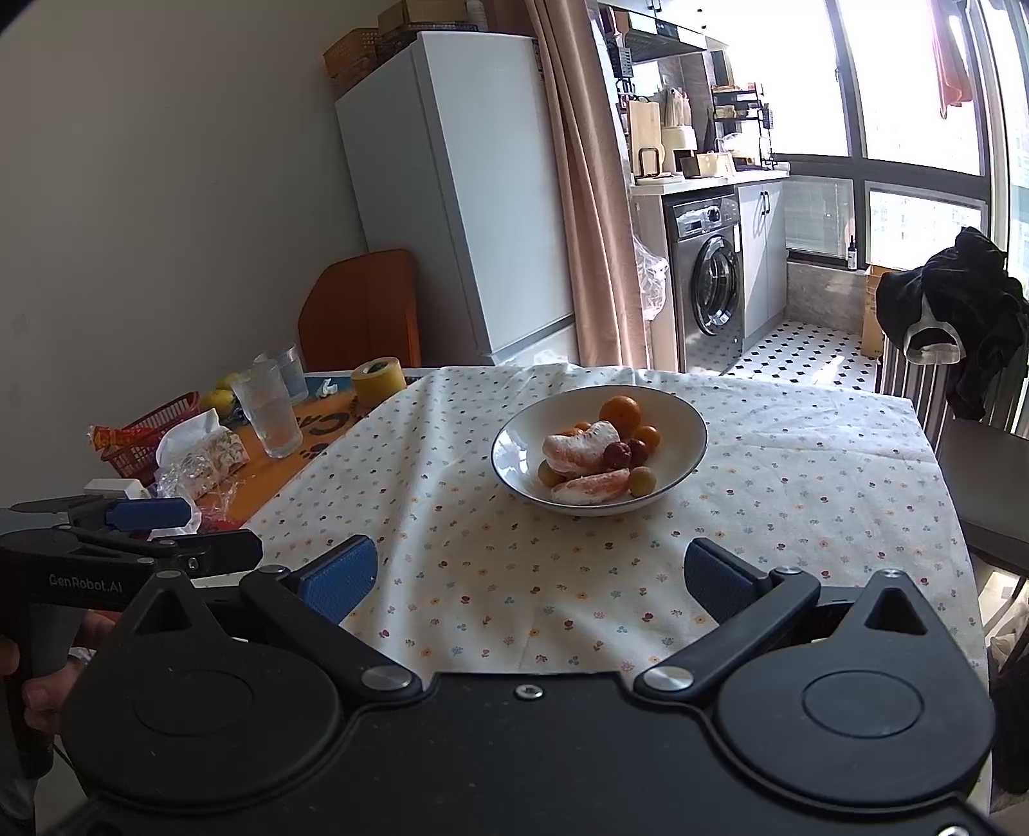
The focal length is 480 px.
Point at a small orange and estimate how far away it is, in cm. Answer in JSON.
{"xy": [619, 410], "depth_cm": 48.9}
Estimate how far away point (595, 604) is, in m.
0.331
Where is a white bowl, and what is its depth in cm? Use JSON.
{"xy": [680, 425], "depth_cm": 46.5}
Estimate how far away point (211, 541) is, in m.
0.171
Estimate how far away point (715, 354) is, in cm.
202.7
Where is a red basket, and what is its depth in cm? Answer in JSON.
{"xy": [134, 462], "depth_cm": 62.4}
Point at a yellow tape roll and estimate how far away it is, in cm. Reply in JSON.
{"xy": [380, 379], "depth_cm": 69.6}
